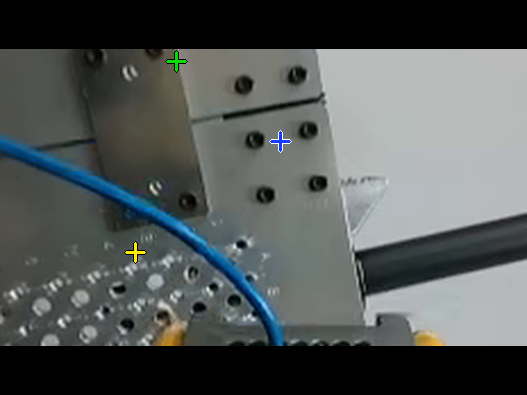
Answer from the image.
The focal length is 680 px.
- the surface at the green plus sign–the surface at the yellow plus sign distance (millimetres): 104
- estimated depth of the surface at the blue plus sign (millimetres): 379
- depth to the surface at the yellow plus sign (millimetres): 373
